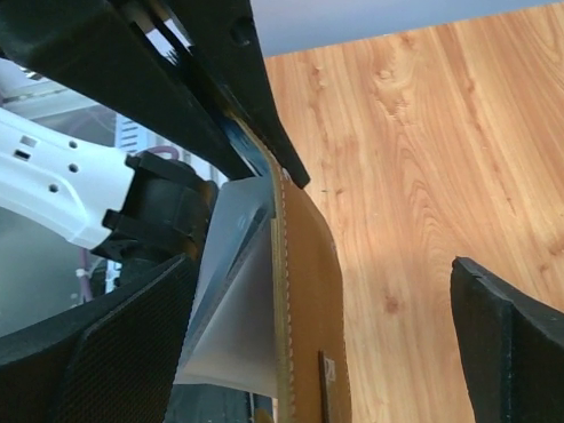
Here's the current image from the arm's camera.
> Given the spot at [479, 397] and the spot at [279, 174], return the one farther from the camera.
The spot at [279, 174] sits farther back.
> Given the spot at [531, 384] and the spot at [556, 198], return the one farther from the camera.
The spot at [556, 198] sits farther back.
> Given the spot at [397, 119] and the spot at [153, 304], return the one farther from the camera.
The spot at [397, 119] sits farther back.
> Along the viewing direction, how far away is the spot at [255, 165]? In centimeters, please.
About 16.2 cm from the camera.
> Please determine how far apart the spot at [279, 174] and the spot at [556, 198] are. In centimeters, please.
It comes to 39.7 cm.
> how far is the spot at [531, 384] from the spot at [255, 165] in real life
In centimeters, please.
Around 10.6 cm.
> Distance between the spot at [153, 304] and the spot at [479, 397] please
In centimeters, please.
8.2 cm
